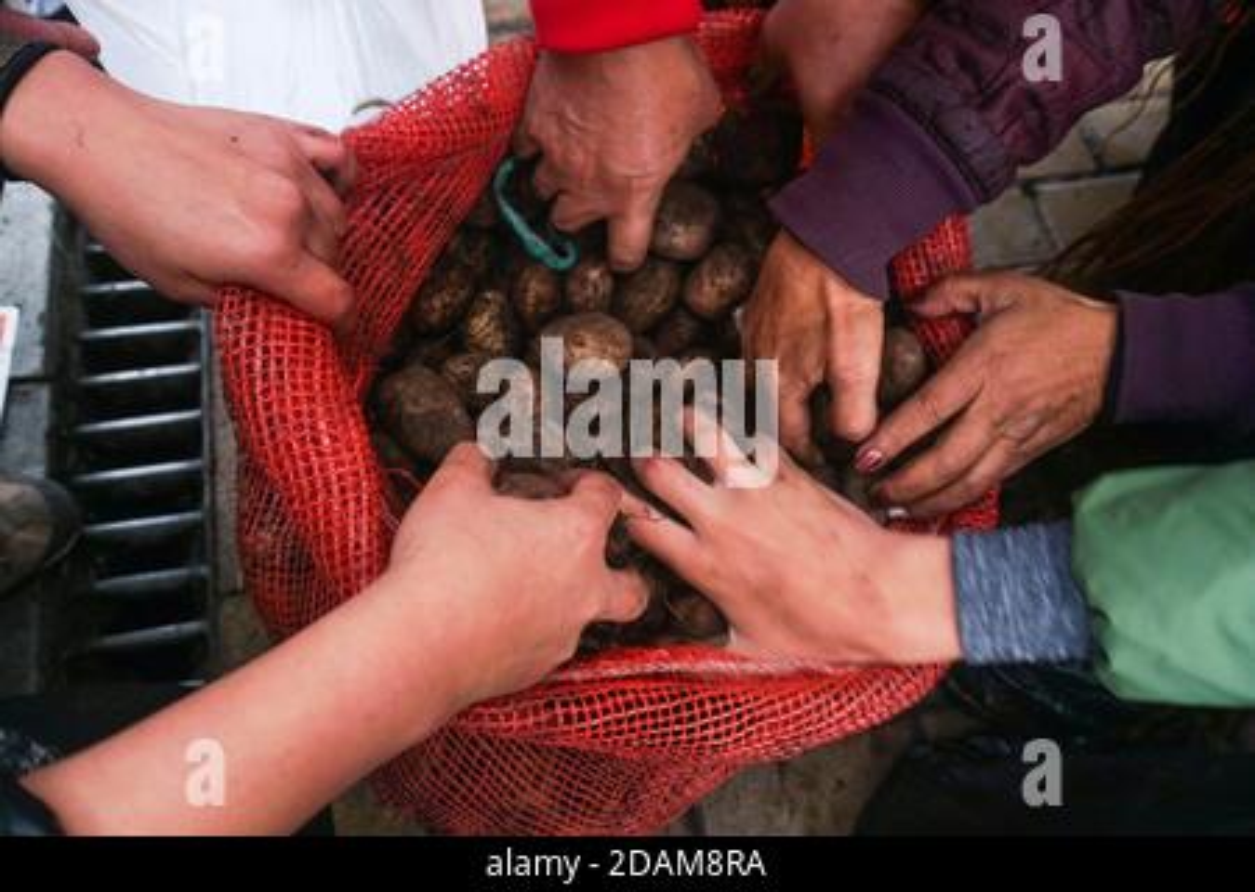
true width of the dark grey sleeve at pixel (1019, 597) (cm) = 7.8
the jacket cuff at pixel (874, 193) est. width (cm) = 9.0
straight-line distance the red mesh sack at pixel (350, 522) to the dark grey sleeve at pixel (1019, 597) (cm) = 35.4
